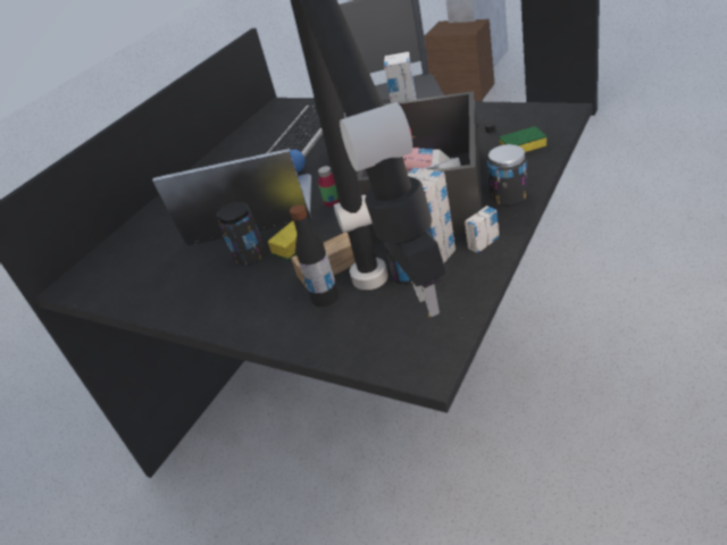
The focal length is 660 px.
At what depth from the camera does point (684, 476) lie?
174.3 cm

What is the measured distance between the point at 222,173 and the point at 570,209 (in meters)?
1.71

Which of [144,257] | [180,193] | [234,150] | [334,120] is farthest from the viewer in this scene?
[234,150]

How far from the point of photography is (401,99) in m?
1.91

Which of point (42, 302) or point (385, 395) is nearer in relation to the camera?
point (385, 395)

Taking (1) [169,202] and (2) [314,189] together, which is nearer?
(1) [169,202]

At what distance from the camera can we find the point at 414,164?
1581 mm

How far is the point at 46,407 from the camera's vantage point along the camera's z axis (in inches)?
97.01

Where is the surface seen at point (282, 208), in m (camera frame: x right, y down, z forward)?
(-0.203, -0.160, 1.639)

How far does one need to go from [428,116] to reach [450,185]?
1.227 feet

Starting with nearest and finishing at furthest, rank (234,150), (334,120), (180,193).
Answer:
(334,120)
(180,193)
(234,150)

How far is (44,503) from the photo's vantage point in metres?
2.11

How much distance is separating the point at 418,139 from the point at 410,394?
837mm

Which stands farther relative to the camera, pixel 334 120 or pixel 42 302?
pixel 42 302

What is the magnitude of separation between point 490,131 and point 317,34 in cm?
110.4

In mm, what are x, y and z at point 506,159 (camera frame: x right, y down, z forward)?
(322, -255, 1481)

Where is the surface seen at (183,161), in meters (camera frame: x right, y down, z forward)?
(-0.555, -0.342, 2.026)

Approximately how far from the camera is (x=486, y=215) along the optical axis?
140.4 cm

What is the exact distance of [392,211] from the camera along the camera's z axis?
75.0cm

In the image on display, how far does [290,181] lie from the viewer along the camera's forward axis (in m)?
1.58

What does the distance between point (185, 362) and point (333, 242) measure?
0.94m

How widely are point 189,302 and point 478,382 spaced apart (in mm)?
1041

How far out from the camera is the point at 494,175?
150.5 centimetres
